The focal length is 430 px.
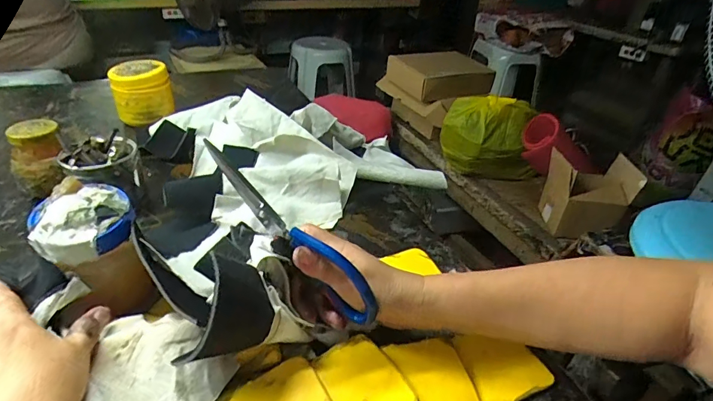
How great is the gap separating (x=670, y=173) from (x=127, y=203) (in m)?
1.962

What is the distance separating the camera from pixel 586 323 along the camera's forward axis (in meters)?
0.326

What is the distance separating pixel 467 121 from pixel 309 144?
0.597 meters

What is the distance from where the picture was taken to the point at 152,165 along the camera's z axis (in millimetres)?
660

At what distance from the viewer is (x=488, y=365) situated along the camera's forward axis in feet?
1.228

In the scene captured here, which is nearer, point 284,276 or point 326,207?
point 284,276

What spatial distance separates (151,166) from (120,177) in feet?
0.413

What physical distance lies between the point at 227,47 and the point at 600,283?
1.849 metres

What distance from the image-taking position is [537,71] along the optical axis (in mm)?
1969

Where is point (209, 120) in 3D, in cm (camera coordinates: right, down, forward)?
(-22.8, -12.4, 66.4)

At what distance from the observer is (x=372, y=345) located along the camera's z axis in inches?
14.40

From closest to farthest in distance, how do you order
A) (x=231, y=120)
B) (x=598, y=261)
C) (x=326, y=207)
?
(x=598, y=261), (x=326, y=207), (x=231, y=120)

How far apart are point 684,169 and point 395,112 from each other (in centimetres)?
117.6

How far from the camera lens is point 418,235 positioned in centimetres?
53.0

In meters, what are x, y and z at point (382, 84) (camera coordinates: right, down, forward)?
(0.085, -0.373, 1.368)

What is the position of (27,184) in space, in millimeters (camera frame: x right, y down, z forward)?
(-419, -20, 544)

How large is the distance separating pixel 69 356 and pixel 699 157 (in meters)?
2.011

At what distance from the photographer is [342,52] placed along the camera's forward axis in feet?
6.690

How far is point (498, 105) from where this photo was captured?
1.083 m

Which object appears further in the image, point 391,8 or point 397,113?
point 391,8

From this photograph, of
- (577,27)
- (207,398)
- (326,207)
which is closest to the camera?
(207,398)

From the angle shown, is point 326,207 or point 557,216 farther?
point 557,216

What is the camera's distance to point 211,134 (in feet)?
2.158
